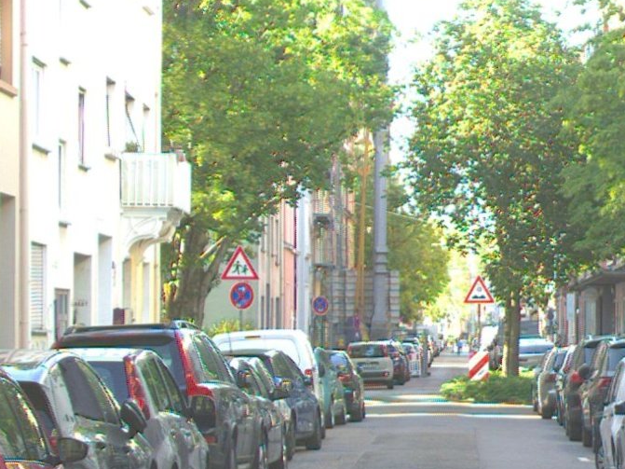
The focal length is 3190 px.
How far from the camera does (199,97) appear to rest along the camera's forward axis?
234ft

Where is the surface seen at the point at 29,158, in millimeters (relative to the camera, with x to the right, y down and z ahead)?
(-3884, -1032, 44379)

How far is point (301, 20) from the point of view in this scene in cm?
7700

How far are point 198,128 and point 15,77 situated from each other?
3073cm

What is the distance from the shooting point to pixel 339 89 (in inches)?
2861

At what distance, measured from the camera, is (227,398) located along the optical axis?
2606cm

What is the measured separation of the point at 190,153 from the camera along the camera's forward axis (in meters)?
60.3

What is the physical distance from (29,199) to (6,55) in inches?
156

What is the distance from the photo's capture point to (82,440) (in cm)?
1657

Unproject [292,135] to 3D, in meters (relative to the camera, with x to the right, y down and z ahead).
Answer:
(-0.46, -2.20, 71.67)

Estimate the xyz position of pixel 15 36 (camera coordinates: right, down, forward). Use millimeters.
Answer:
(-3974, -2632, 43350)

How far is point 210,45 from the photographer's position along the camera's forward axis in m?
73.2

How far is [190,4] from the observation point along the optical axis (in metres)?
67.7

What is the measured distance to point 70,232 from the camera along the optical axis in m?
48.7
